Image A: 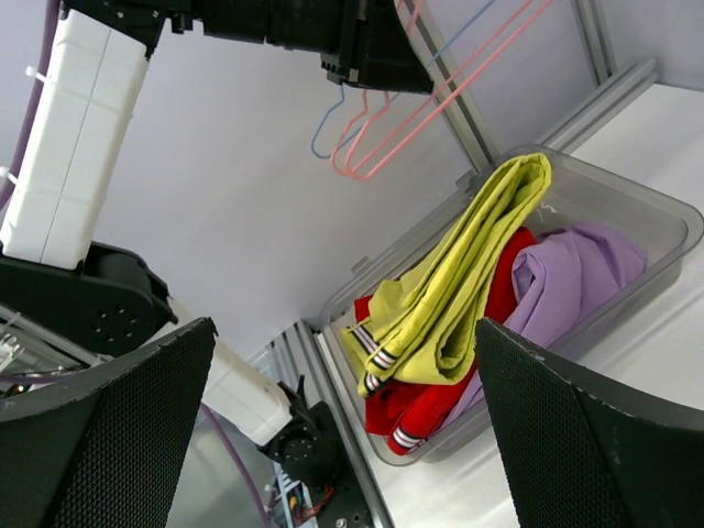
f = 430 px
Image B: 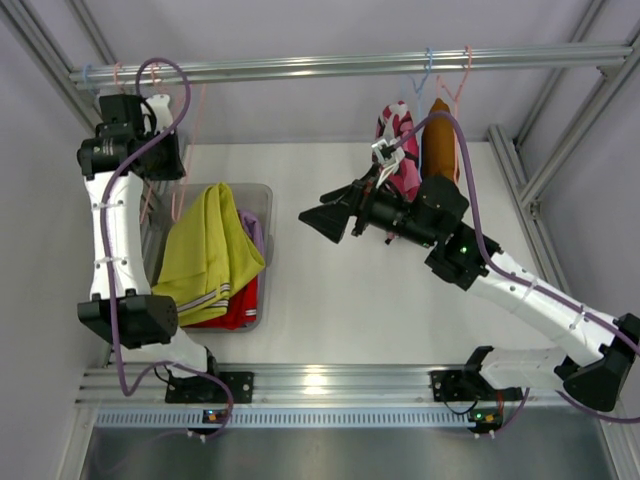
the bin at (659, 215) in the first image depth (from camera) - 468 millimetres
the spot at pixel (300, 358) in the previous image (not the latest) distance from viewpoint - 770 millimetres
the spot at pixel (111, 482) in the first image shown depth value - 86 millimetres
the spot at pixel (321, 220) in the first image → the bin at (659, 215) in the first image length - 474 millimetres
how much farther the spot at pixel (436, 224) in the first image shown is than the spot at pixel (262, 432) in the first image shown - 215 millimetres
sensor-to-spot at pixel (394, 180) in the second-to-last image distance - 738 millimetres
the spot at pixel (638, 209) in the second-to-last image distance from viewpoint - 495 millimetres
